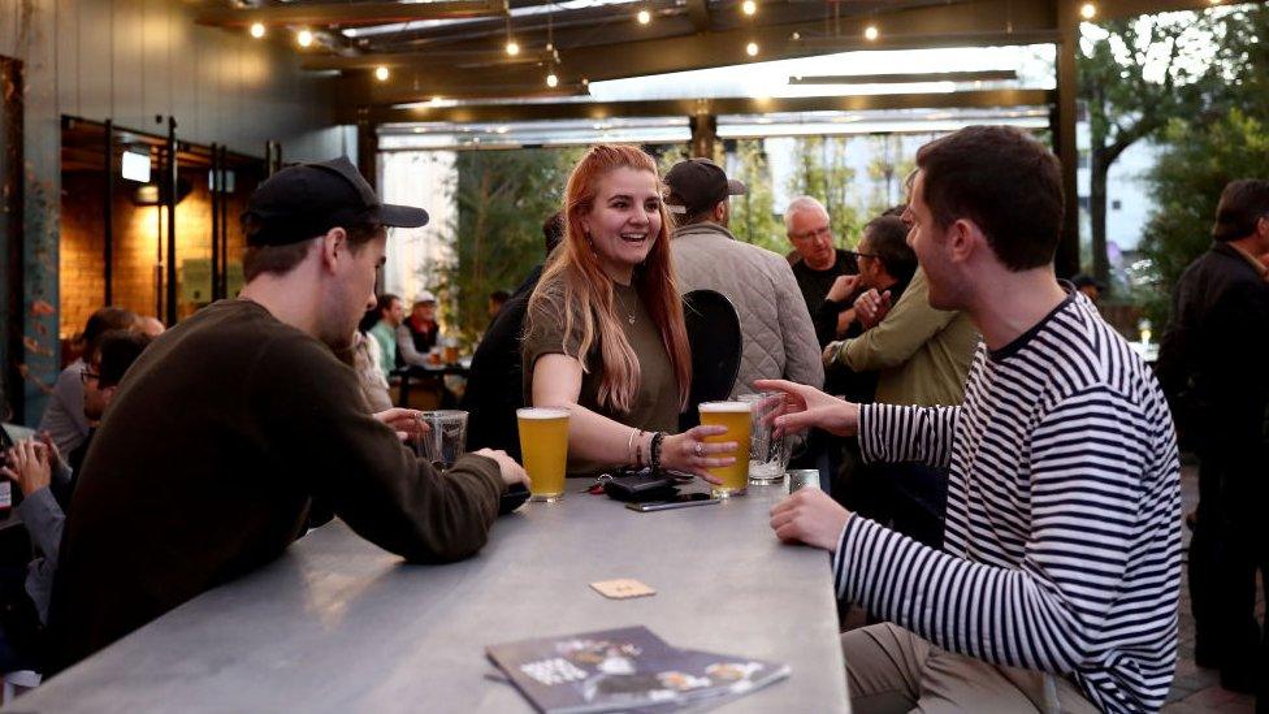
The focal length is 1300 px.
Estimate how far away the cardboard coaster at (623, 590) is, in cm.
163.8
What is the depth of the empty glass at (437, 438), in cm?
225.0
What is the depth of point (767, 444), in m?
2.475
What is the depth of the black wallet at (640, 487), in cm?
234.6
